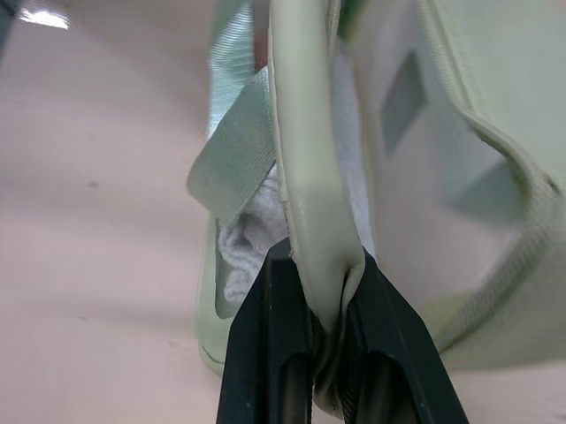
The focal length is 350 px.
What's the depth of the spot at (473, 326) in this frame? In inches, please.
Its depth is about 3.1 inches.
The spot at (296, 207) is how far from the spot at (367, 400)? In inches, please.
About 1.4 inches apart.
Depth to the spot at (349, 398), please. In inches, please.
The spot at (349, 398) sits about 2.5 inches away.
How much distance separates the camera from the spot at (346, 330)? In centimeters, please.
Its depth is about 6.4 centimeters.
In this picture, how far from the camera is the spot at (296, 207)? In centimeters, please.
Looks like 6.4 centimeters.
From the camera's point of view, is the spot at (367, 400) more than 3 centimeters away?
Yes
